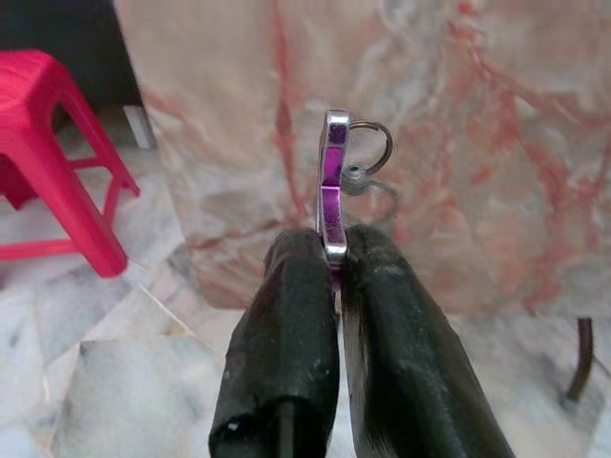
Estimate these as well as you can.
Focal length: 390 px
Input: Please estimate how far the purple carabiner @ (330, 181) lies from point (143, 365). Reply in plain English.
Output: Around 858mm.
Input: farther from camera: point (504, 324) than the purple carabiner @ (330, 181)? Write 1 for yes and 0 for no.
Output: 1
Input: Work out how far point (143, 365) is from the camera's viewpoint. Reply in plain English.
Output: Depth: 821mm.
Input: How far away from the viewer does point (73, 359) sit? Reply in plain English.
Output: Close to 833mm.
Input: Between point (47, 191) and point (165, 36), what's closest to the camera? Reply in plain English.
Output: Point (165, 36), I think.
